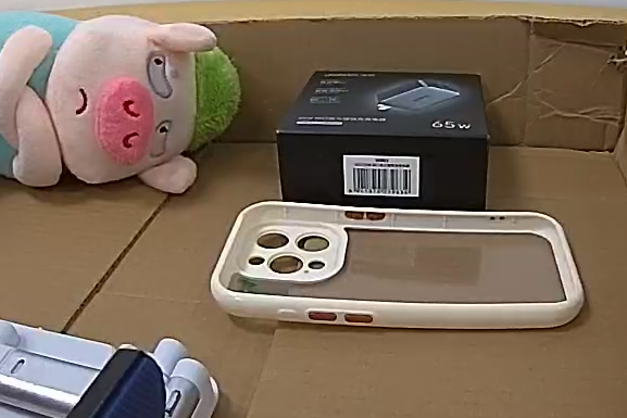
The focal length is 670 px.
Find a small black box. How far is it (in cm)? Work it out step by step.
Pixel: (365, 139)
Edge pixels: (277, 136), (487, 143)
Size in the image = sqrt((487 - 277)^2 + (143 - 136)^2) = 210 px
Real size: about 9.9 cm
Depth = focal length * real size / size in the image = 670 * 9.9 / 210 = 31.6 cm
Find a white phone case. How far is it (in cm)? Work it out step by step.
Pixel: (347, 266)
Edge pixels: (218, 260), (579, 274)
Size in the image = sqrt((579 - 218)^2 + (274 - 260)^2) = 361 px
Real size: about 15.4 cm
Depth = focal length * real size / size in the image = 670 * 15.4 / 361 = 28.6 cm
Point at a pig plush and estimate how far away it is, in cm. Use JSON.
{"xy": [39, 95], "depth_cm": 32.3}
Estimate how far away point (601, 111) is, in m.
0.40
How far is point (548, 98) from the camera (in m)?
0.40
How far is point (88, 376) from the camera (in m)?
0.19
